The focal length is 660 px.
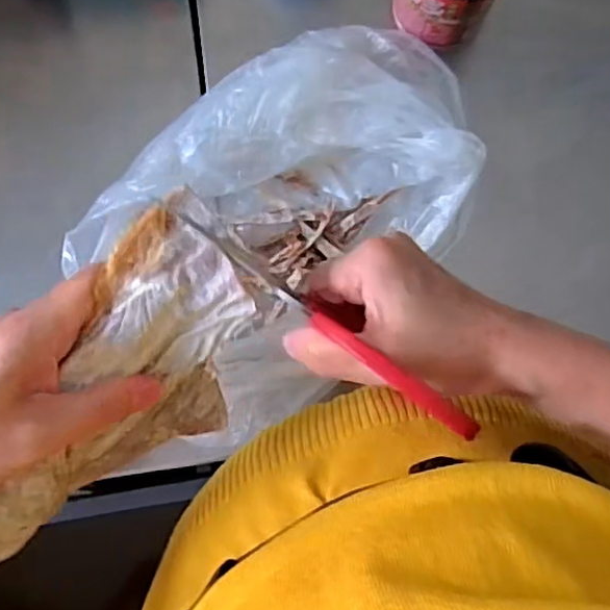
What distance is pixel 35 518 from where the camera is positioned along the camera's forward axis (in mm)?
330

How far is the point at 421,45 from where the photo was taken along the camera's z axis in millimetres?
411

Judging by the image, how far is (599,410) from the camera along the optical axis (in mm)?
282

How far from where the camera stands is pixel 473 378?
0.946 ft

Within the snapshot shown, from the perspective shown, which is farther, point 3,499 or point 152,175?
point 152,175

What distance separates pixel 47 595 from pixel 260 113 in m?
1.119

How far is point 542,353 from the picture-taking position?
281 millimetres

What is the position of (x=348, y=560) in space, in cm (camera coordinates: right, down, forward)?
(1.6, 9.1, 24.3)

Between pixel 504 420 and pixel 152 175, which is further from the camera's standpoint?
pixel 152 175

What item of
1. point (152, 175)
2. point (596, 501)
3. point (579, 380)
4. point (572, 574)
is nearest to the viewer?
point (572, 574)

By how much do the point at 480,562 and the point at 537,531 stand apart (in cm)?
2.8

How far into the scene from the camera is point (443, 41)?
410 millimetres

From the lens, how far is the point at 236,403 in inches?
16.05

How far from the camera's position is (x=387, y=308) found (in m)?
0.286

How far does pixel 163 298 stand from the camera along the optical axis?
0.298 metres

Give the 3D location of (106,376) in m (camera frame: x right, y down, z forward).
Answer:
(-0.089, 0.031, 0.311)

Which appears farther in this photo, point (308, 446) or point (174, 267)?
point (308, 446)

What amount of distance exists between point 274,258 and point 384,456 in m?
0.151

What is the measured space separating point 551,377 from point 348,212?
0.575 feet

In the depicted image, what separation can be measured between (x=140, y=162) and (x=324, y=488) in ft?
0.702

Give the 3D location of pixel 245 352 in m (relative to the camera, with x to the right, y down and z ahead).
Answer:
(-0.035, 0.027, 0.403)

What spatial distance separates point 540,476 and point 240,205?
245 millimetres

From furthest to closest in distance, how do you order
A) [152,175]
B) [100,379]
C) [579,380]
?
[152,175]
[100,379]
[579,380]
